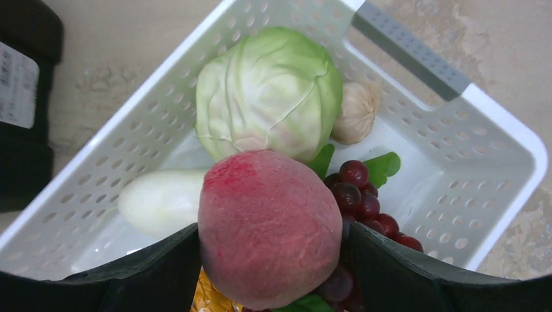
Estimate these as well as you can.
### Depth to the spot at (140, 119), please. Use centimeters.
That's 17.4 centimeters.

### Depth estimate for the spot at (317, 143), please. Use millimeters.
That's 160 millimeters.

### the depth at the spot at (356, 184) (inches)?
7.6 inches or so.

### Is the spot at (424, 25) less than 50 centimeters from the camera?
Yep

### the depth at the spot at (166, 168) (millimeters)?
Looks like 235 millimeters.

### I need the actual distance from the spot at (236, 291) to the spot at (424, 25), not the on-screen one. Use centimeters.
The distance is about 27.3 centimeters.

